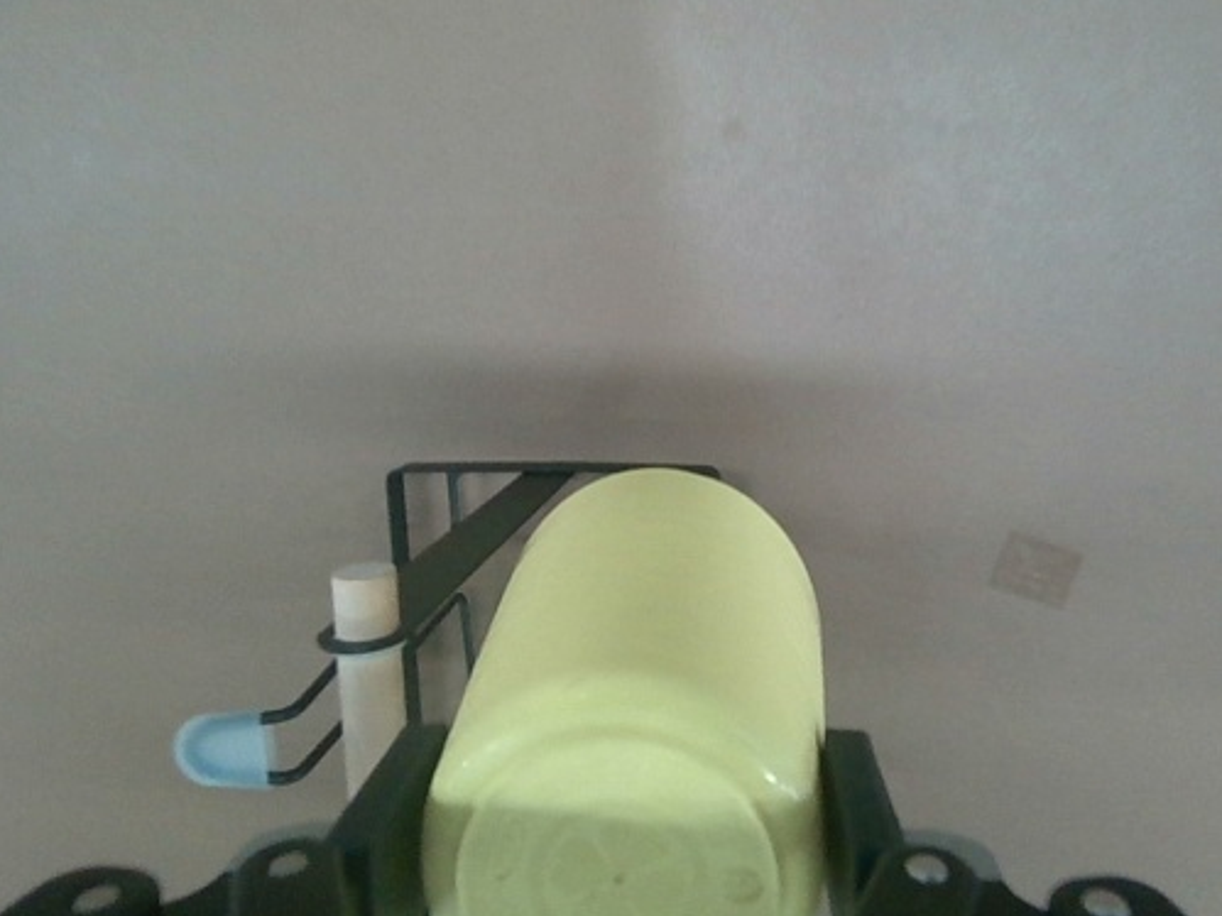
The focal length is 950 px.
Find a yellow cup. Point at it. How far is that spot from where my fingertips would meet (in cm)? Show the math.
Where the fingertips would meet: at (641, 775), depth ~ 16.4 cm
Yellow cup: at (625, 841), depth ~ 12.7 cm
Forward = object depth - fingertip depth = 12.7 - 16.4 = -3.7 cm
Right of the fingertips ~ 0.0 cm
Down from the fingertips ~ -0.4 cm
Straight-line distance = sqrt(forward**2 + right**2 + down**2) = sqrt((-3.7)**2 + 0.0**2 + (-0.4)**2) = 3.7 cm
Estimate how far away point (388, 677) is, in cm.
22.4
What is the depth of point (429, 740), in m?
0.15
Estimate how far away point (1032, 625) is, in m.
0.37
